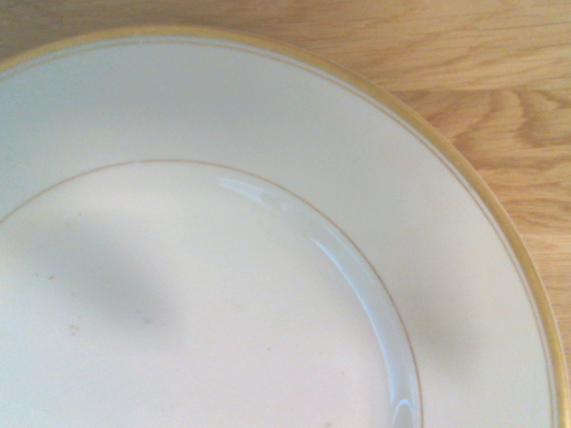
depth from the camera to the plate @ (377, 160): 17.9 centimeters.
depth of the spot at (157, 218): 19.3 centimeters.
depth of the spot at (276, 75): 17.7 centimeters.
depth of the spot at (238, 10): 20.5 centimeters.
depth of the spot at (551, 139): 19.9 centimeters.
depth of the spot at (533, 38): 20.0 centimeters.
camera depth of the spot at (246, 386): 19.1 centimeters.
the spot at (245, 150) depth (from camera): 18.6 centimeters.
